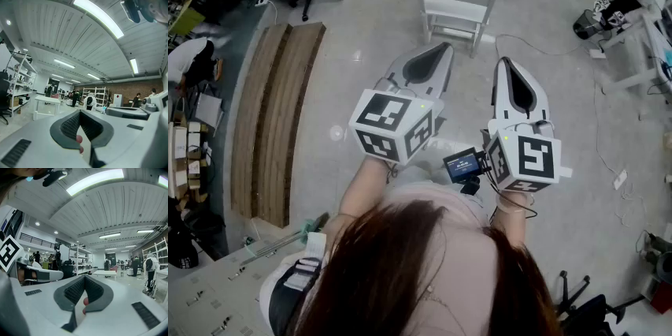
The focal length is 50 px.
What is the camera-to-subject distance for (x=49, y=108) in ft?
7.986

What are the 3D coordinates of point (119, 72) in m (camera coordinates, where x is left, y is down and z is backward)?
(-2.398, -0.760, -3.170)

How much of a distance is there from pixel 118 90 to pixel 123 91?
384mm

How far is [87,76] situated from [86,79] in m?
0.419

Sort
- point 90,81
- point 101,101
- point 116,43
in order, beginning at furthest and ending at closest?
point 90,81 > point 101,101 > point 116,43

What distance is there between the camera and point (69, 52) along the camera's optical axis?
2.245 metres

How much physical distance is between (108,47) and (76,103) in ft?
14.766

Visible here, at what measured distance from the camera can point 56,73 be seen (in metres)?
5.086

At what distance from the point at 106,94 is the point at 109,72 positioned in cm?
178.9

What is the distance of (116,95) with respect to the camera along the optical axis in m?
3.183

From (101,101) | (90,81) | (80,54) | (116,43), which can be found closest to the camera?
(116,43)

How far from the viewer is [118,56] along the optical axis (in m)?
1.955

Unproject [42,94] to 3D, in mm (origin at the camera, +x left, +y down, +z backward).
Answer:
(4818, 1265, -5065)

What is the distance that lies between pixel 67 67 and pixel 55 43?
2246 millimetres

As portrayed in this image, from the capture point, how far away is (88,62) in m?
2.880

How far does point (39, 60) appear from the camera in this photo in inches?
121.86

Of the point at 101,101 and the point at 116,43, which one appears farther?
the point at 101,101

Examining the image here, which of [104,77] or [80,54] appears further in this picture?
[104,77]

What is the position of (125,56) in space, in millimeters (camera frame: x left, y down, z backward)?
(-1619, -1067, -1636)

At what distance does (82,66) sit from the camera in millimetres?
2993

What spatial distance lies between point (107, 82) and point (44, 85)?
6.644 metres

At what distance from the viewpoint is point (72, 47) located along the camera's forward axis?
1901mm
